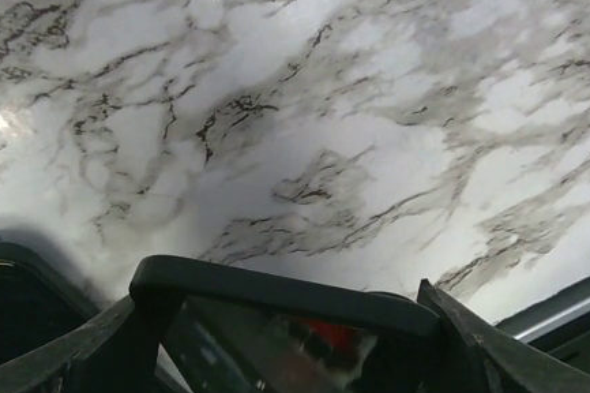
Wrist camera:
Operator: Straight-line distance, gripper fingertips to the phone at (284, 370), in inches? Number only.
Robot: 0.8
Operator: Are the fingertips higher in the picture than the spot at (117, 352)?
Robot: yes
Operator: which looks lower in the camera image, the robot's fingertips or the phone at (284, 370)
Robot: the phone at (284, 370)
